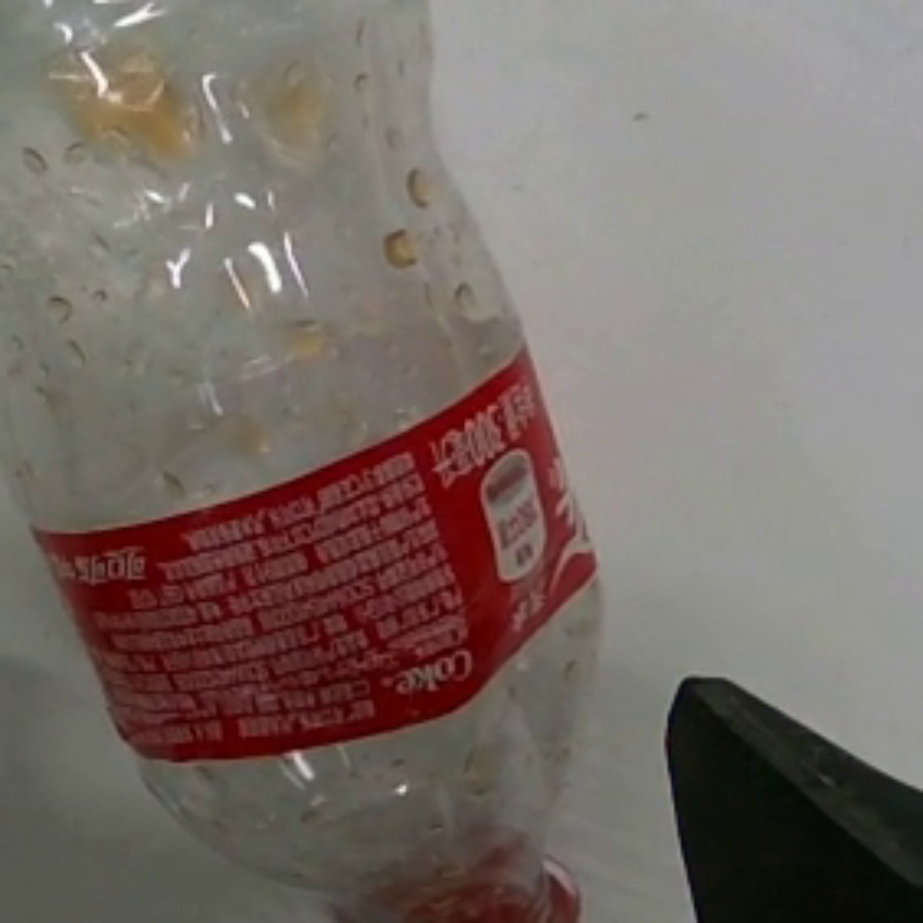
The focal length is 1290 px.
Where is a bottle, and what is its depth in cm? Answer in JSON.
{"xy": [119, 44], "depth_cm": 12.2}
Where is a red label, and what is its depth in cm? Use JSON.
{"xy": [332, 607], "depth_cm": 12.7}
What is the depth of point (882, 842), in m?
0.095
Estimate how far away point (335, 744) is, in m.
0.134
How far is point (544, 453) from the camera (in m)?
0.140
